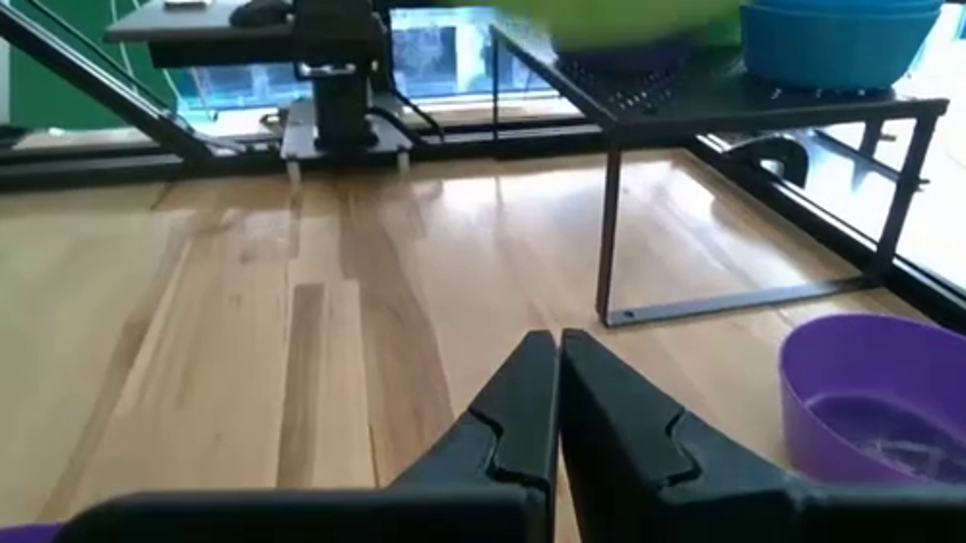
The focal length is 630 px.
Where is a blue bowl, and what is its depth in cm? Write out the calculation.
Location: (811, 51)
Edge pixels: (837, 90), (839, 15)
Apparent span = sqrt((839 - 837)^2 + (90 - 15)^2) = 75 px
Real span: about 4.5 cm
Distance = focal length * real span / apparent span = 630 * 4.5 / 75 = 37.8 cm
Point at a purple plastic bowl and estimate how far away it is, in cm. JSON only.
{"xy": [914, 410], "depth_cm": 32.8}
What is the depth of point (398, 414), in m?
0.331
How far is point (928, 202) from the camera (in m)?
2.506
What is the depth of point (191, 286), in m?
0.441
